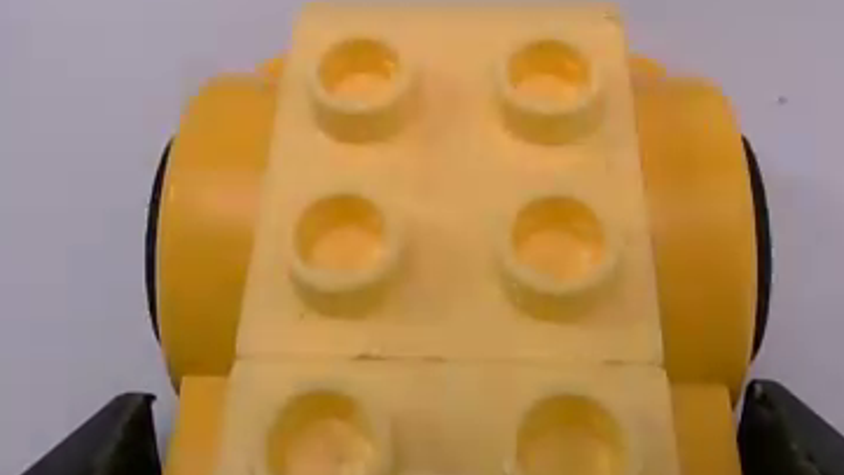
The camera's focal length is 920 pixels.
Estimate how far from the lens the yellow lego car at (447, 293) is.
It's 68mm away.
What vertical offset, in the gripper frame, lies between the yellow lego car at (447, 293) and the gripper's approach axis?
Moving 31mm up aligns it.
